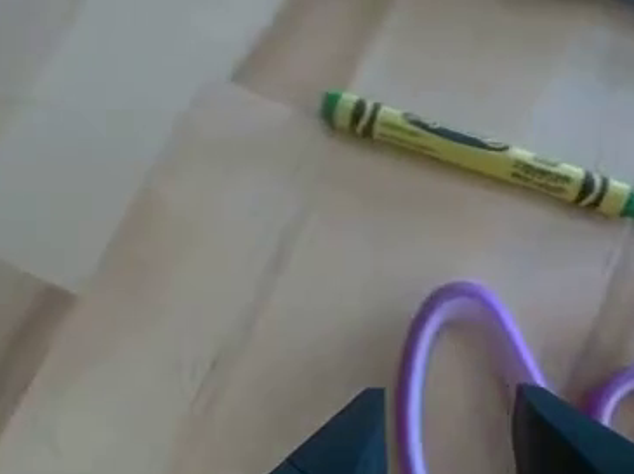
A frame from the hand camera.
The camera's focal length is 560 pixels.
Query: Which image half, right or left, should the arm drop a lid in so it is on the other side from the scissors at (480, 434)? Answer in JSON.
Result: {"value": "left"}
Query: If something struck the crayon at (497, 158) on its right as seen in the photo, would the crayon at (497, 158) move toward the middle or the edge of the frame? Answer in JSON.
Result: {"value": "the middle"}
